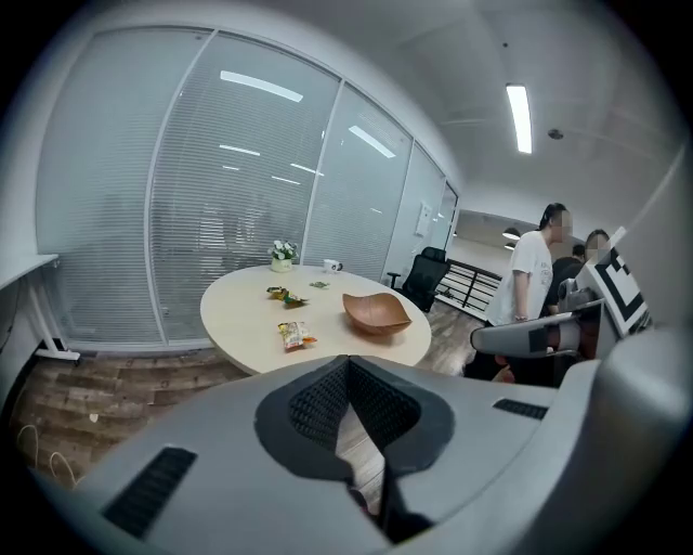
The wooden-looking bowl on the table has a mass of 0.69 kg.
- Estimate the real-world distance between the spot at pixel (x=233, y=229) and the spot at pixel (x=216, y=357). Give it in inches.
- 37in.
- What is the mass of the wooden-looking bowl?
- 0.69 kg
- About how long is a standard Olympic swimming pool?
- A standard Olympic swimming pool is 50 metres long.
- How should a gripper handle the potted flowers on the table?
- Grip the pot gently, avoiding the flowers.
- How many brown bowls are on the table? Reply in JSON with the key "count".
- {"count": 1}
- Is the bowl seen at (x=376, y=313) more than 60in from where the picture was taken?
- Nope.
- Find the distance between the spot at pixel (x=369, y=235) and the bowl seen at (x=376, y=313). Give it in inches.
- 47in.
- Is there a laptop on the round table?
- No, there is no laptop on the round table.
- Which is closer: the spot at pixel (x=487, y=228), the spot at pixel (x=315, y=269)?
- The spot at pixel (x=315, y=269).
